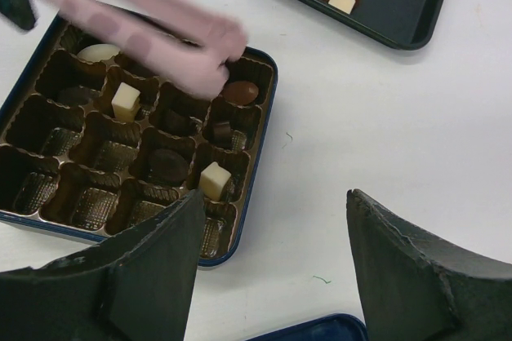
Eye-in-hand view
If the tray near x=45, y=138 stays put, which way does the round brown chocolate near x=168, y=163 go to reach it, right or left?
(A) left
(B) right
A
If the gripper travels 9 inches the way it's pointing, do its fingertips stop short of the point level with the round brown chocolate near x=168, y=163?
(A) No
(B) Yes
A
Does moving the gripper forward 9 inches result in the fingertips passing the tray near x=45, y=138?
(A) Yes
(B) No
A
